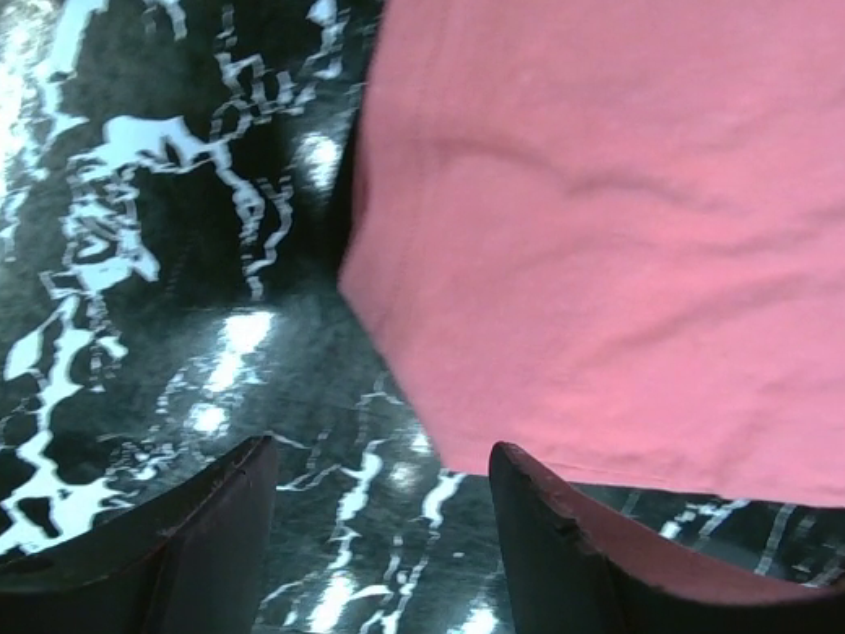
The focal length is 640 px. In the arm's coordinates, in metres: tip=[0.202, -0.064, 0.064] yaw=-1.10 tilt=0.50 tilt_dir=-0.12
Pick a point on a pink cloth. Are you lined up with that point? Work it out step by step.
Pink cloth: at (628, 260)
Spot straight below the gripper: (329, 355)
Error right in the picture ≈ 0.103 m
Error up in the picture ≈ 0.024 m
Picture right, in the arm's axes = (cos(yaw), sin(yaw)) = (cos(-1.10), sin(-1.10)) = (0.454, -0.891)
Picture up, in the arm's axes = (-sin(yaw), cos(yaw)) = (0.891, 0.454)
Move = error right × picture right + error up × picture up = 0.103 × (0.454, -0.891) + 0.024 × (0.891, 0.454) = (0.068, -0.081) m
New position = tip + move = (0.202, -0.064) + (0.068, -0.081) = (0.270, -0.145) m
Length of the move = √(0.068² + (-0.081)²) = 0.106 m
Lined up (within 0.02 m)? 0.106 ≥ 0.02, so no
